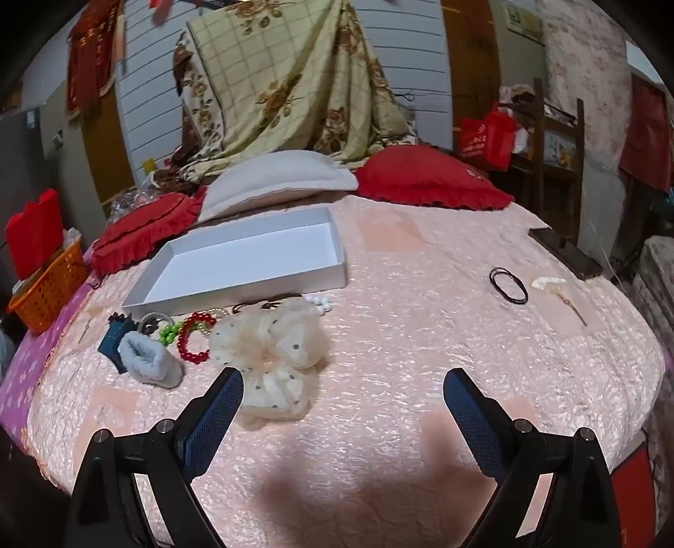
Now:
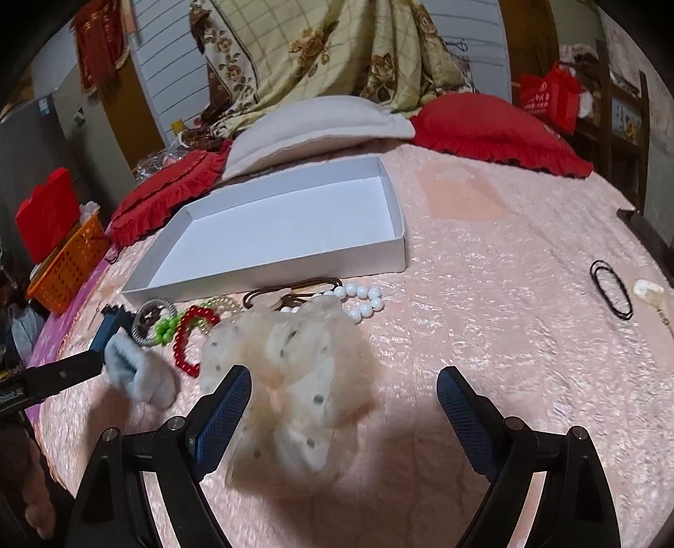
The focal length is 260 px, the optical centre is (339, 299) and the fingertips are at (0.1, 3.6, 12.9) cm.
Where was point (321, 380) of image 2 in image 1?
[297, 337]
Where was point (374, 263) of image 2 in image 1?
[324, 282]
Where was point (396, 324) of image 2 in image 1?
[340, 318]
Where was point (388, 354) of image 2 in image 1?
[336, 334]
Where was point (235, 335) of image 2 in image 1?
[233, 327]
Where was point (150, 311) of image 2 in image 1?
[150, 321]
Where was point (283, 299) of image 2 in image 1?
[263, 306]
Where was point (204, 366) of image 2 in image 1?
[213, 347]
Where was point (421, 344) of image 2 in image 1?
[357, 328]
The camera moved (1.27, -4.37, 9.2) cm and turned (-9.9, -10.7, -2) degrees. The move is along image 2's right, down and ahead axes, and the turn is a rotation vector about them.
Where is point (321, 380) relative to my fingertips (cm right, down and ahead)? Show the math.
In image 1: (297, 337)
Lens distortion: small
Without the rotation = (297, 337) rotated by (9.9, 10.7, 2) degrees = (346, 291)
Disparity in y = 291 - 380 = -89 px
Pixels from centre = 291 - 299 = -8 px
Depth = (focal length * move down - pixels from centre * move ahead) / disparity = (260 * (-4.37) - (-8) * 9.2) / (-89) = (-1136.2 - (-73.6)) / (-89) = -1062.6 / (-89) = 11.9 cm
Right of the camera ~ -0.9 cm
Down from the camera ~ 3.9 cm
Offset = (right, down, depth) - fingertips = (-0.9, 3.9, 11.9) - (0.1, 3.6, 12.9) = (-1.0, 0.3, -1.0) cm
Would the fingertips close on that exact spot? yes
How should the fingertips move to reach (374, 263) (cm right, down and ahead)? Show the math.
In image 1: (324, 282)
Lens distortion: small
Without the rotation = (324, 282) rotated by (9.9, 10.7, 2) degrees = (375, 236)
Disparity in y = 236 - 263 = -27 px
Pixels from centre = 236 - 299 = -63 px
Depth = (focal length * move down - pixels from centre * move ahead) / disparity = (260 * (-4.37) - (-63) * 9.2) / (-27) = (-1136.2 - (-579.6)) / (-27) = -556.6 / (-27) = 20.6 cm
Right of the camera = (x - centre x) * depth / focal length = (374 - 339) * 20.6 / 260 = 2.8 cm
Down from the camera = (y - centre y) * depth / focal length = (263 - 299) * 20.6 / 260 = -2.9 cm
Offset = (right, down, depth) - fingertips = (2.8, -2.9, 20.6) - (0.1, 3.6, 12.9) = (2.7, -6.5, 7.7) cm
Would the fingertips close on that exact spot? no
